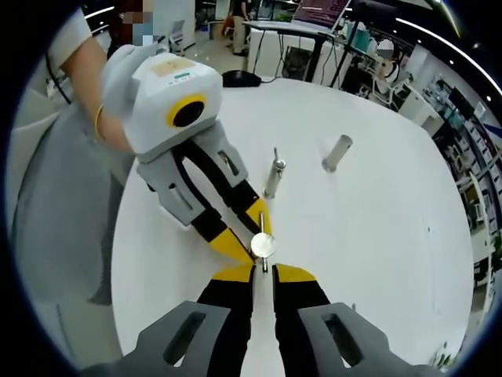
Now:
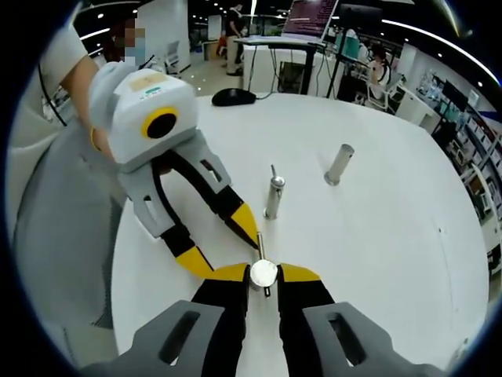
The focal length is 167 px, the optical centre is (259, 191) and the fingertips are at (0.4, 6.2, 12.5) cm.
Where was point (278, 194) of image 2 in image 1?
[279, 175]
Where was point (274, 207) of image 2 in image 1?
[274, 187]
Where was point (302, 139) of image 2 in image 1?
[304, 125]
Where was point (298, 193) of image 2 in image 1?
[297, 176]
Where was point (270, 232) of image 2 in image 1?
[268, 211]
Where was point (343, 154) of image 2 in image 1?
[342, 144]
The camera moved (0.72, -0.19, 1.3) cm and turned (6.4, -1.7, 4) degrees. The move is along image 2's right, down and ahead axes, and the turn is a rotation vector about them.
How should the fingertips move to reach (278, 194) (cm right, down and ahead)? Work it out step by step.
Same point in image 1: (279, 175)
Lens distortion: small
With the camera's turn undone = (279, 175) rotated by (-6.4, 1.7, -4) degrees = (283, 192)
Shift in x = 283 - 278 = 5 px, too small to triangulate
Estimated depth ≈ 15.8 cm
Right of the camera = (x - centre x) · depth / focal length = (278 - 259) · 15.8 / 167 = 1.8 cm
Down from the camera = (y - centre y) · depth / focal length = (194 - 191) · 15.8 / 167 = 0.3 cm
From the fingertips = (right, down, depth) - fingertips = (1.8, 0.3, 15.8) - (0.4, 6.2, 12.5) = (1.4, -5.9, 3.3) cm
Between the fingers? no
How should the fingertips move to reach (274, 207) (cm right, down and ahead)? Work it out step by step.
Same point in image 1: (274, 187)
Lens distortion: small
With the camera's turn undone = (274, 187) rotated by (-6.4, 1.7, -4) degrees = (279, 204)
Shift in x = 279 - 274 = 5 px, too small to triangulate
Estimated depth ≈ 18.0 cm
Right of the camera = (x - centre x) · depth / focal length = (274 - 259) · 18.0 / 167 = 1.6 cm
Down from the camera = (y - centre y) · depth / focal length = (207 - 191) · 18.0 / 167 = 1.7 cm
From the fingertips = (right, down, depth) - fingertips = (1.6, 1.7, 18.0) - (0.4, 6.2, 12.5) = (1.2, -4.5, 5.5) cm
Between the fingers? no
